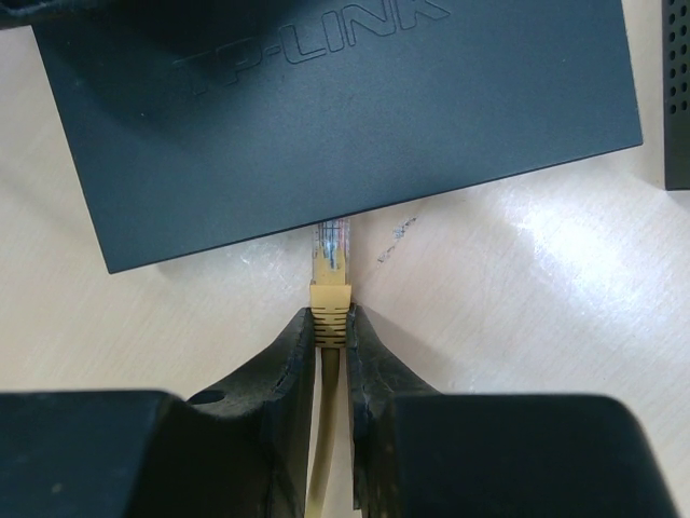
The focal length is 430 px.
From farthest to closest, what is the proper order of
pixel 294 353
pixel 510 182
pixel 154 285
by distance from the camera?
pixel 154 285, pixel 510 182, pixel 294 353

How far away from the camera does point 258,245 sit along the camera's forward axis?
150 mm

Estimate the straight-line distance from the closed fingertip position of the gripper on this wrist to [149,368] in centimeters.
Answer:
7.5

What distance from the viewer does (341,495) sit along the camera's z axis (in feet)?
0.523

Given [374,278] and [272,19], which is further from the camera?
[374,278]

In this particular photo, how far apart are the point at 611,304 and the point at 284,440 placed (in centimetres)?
11.7

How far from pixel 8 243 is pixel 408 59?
163 millimetres

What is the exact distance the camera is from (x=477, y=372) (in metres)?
0.146

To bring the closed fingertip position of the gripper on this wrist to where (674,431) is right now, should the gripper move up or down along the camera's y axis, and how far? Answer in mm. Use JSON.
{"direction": "down", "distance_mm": 37}

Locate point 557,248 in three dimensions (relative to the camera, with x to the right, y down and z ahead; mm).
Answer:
(68, -4, 136)

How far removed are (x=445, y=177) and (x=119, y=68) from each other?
0.095 m

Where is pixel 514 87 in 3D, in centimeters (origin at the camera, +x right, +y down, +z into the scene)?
(3.9, -4.1, 10.0)

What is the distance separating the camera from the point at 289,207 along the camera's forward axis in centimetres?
11.8

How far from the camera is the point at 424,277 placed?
0.144 m

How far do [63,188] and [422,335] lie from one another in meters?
0.142

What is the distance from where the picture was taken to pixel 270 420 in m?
0.062

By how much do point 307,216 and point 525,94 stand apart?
62 millimetres

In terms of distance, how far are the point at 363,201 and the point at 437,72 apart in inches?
1.45

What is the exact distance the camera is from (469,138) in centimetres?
10.8

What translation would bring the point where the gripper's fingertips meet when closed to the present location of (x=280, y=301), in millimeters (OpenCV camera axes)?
(-18, -5, 2)

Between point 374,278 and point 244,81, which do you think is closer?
point 244,81

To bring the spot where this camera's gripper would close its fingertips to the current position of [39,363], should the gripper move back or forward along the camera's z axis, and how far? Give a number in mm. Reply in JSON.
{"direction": "forward", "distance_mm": 19}

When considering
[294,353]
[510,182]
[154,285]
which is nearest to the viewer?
[294,353]

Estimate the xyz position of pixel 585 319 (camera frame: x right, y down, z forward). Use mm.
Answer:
(78, 19, 138)

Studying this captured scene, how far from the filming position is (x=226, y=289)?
6.06 inches

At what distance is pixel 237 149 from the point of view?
11.7 cm
